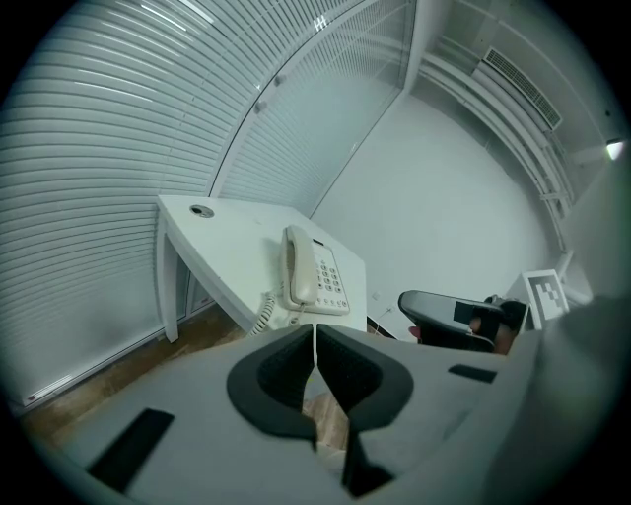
Which is farther out, point [232, 159] or the telephone @ [311, 272]? Answer in a sentence.
Answer: It's point [232, 159].
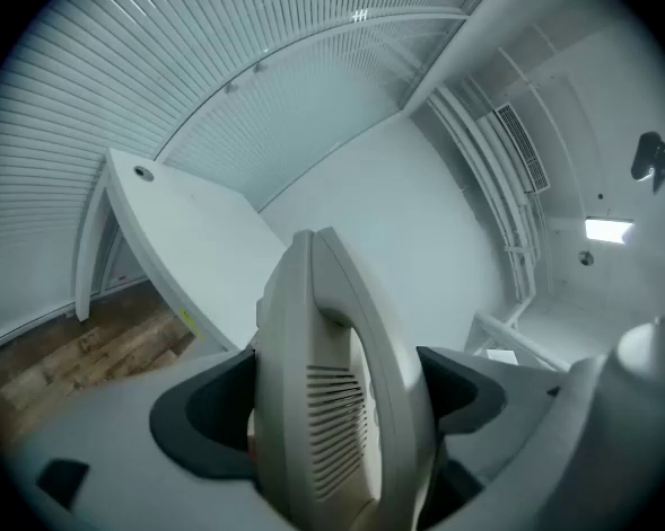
Which is farther out, point [347, 205] or point [203, 273]? Answer in a sentence.
Answer: It's point [347, 205].
